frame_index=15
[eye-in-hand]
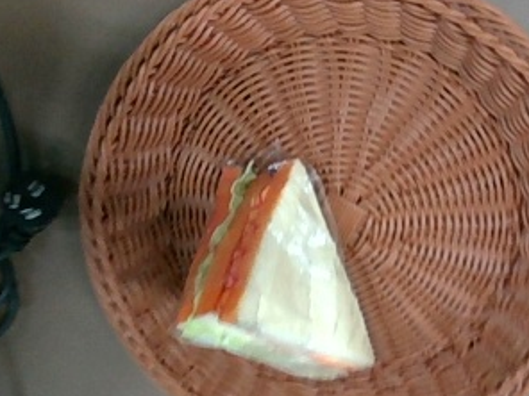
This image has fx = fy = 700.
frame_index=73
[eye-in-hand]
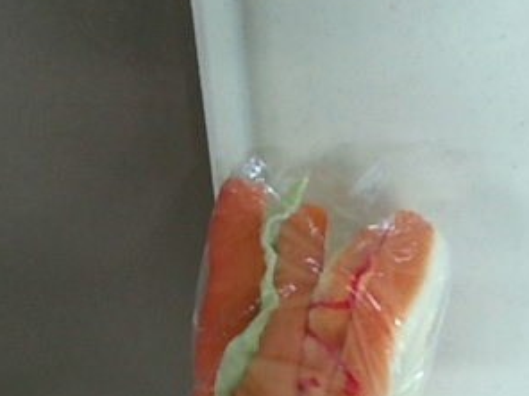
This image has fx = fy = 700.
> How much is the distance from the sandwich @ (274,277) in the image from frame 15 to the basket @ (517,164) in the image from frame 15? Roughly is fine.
approximately 16 centimetres
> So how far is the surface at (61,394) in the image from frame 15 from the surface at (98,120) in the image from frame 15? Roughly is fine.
approximately 22 centimetres
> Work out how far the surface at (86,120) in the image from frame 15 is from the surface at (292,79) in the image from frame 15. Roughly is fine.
approximately 14 centimetres
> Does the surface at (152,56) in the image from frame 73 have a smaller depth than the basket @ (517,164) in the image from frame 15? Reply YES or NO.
YES
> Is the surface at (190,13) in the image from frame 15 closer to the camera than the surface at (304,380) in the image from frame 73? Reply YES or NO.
NO
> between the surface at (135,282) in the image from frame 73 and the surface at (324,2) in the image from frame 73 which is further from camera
the surface at (135,282) in the image from frame 73
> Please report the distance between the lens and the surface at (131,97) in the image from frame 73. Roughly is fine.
approximately 19 centimetres
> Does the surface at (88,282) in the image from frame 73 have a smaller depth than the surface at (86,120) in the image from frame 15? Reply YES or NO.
YES
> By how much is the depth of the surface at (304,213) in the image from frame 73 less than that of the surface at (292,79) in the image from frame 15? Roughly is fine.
25 centimetres
